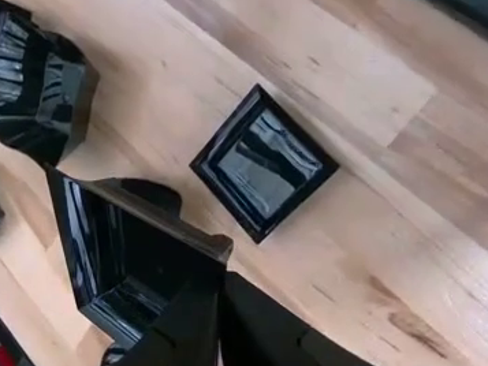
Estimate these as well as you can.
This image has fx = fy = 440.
* **the small black square plate at pixel (263, 165) grasp width:** 2.4 inches
